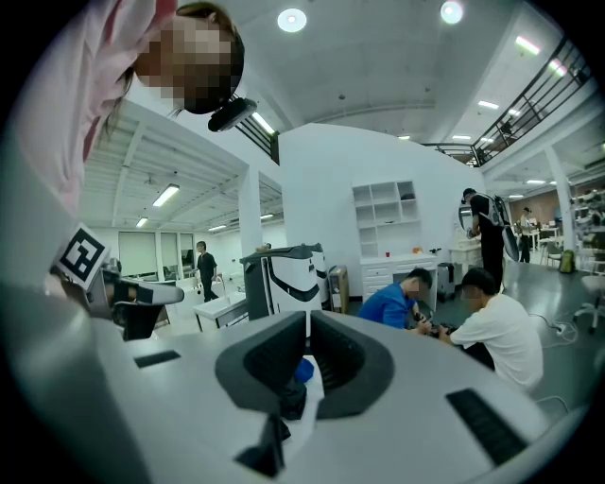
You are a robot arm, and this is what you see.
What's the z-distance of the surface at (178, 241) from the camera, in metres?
4.549 metres
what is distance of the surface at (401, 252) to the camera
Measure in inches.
76.4 inches
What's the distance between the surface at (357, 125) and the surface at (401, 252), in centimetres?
581.6 centimetres
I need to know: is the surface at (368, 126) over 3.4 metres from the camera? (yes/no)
yes
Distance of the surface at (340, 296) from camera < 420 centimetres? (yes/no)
yes
